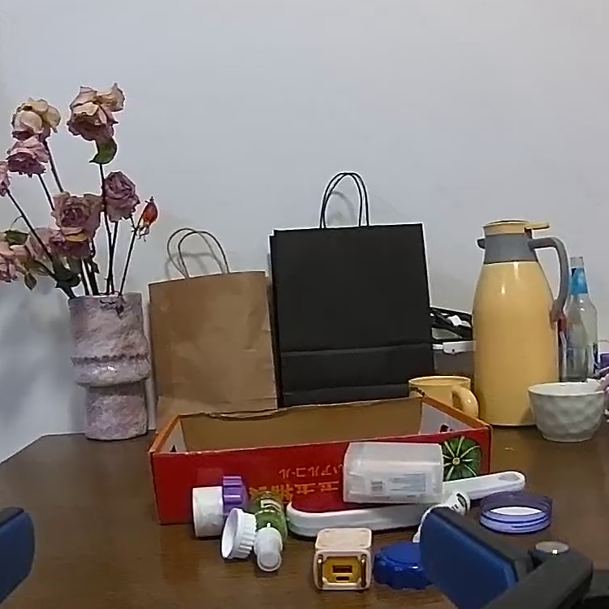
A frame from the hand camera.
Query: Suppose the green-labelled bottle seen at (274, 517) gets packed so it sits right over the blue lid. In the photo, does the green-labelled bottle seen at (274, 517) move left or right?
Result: right
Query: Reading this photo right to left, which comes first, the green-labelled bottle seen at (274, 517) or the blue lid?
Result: the blue lid
